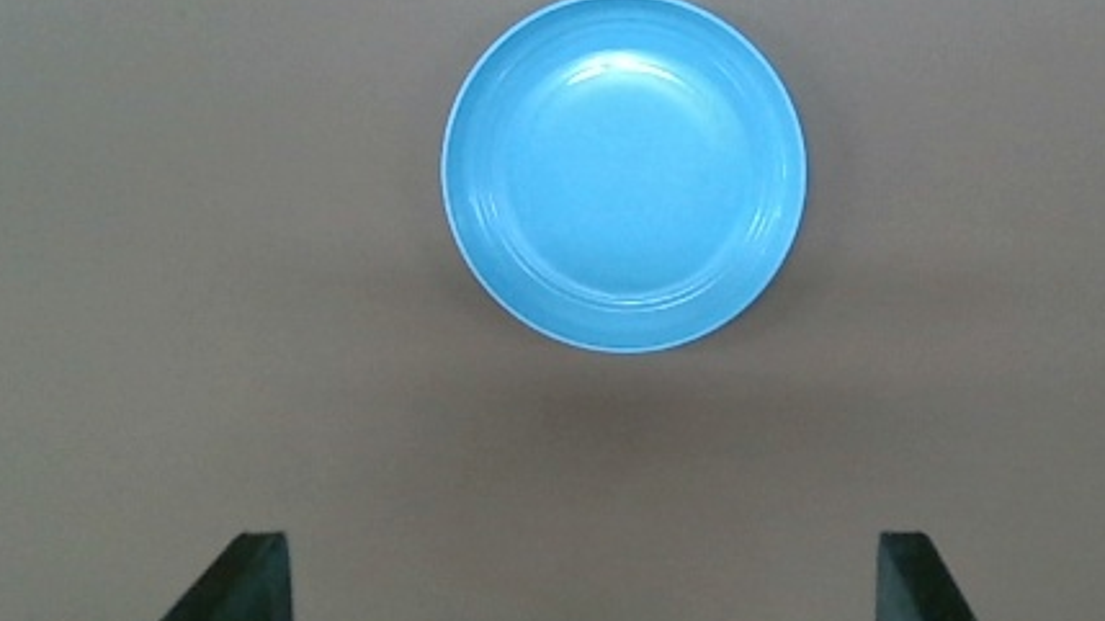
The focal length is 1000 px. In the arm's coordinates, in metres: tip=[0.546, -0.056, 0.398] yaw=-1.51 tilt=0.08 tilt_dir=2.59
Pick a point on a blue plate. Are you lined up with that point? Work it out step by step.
Blue plate: at (622, 158)
Spot straight below the gripper: (663, 179)
Gap right in the picture ≈ -0.023 m
Gap up in the picture ≈ 0.012 m
Picture right, in the arm's axes = (cos(yaw), sin(yaw)) = (cos(-1.51), sin(-1.51)) = (0.061, -0.998)
Picture up, in the arm's axes = (-sin(yaw), cos(yaw)) = (0.998, 0.061)
Move = gap right * picture right + gap up * picture up = -0.023 * (0.061, -0.998) + 0.012 * (0.998, 0.061) = (0.011, 0.024) m
Goal = tip + move = (0.546, -0.056) + (0.011, 0.024) = (0.557, -0.032) m
Length of the move = sqrt(0.011^2 + 0.024^2) = 0.026 m
Lined up (within 0.02 m)? 0.026 >= 0.02, so no
